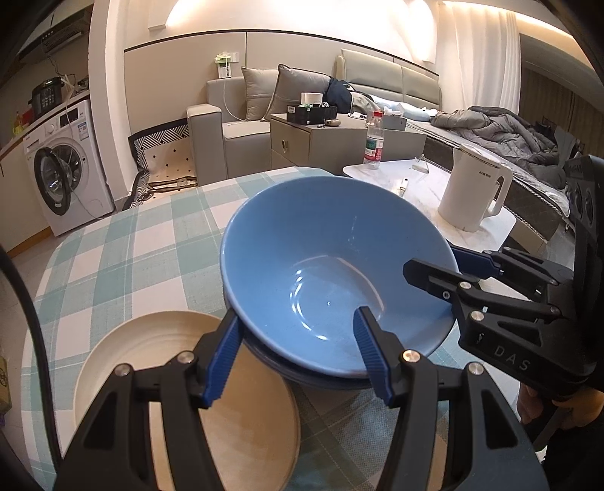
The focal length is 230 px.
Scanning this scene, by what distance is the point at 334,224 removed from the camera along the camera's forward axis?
0.217 metres

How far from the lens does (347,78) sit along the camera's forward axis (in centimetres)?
176.3

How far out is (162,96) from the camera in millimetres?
1310

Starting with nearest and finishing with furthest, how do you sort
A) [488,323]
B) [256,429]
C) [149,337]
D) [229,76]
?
[488,323], [256,429], [149,337], [229,76]

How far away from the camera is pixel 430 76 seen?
2.193m

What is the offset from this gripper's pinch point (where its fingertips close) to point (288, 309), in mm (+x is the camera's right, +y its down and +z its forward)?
(-8, 13, 51)

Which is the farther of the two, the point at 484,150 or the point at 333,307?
the point at 484,150

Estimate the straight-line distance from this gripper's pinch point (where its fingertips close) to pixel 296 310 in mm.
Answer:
57

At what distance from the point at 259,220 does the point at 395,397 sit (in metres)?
0.155

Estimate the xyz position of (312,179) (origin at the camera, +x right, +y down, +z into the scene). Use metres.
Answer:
(0.011, -0.065, 0.203)

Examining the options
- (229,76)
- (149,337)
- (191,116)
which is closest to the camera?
(149,337)

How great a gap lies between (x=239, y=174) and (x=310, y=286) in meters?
1.312

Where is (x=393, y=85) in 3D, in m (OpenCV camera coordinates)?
(1.073, -1.896, 1.989)

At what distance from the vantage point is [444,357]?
19.6 centimetres

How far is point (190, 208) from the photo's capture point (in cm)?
39.7

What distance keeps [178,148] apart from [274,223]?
199.1 cm

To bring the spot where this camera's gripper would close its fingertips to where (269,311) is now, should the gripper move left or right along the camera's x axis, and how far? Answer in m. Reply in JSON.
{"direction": "left", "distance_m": 0.022}

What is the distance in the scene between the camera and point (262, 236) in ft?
0.608

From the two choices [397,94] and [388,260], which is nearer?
[388,260]

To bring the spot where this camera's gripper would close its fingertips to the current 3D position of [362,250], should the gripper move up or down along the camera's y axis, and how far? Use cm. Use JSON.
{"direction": "up", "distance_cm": 3.5}

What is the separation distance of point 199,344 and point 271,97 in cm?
183.5

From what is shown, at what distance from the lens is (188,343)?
7.58 inches

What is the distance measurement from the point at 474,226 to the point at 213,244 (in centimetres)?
66.4

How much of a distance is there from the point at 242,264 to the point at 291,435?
0.420 ft

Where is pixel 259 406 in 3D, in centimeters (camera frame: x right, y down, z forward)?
(-3.2, 12.5, 15.4)

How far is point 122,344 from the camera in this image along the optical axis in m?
0.165

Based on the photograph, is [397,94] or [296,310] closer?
[296,310]
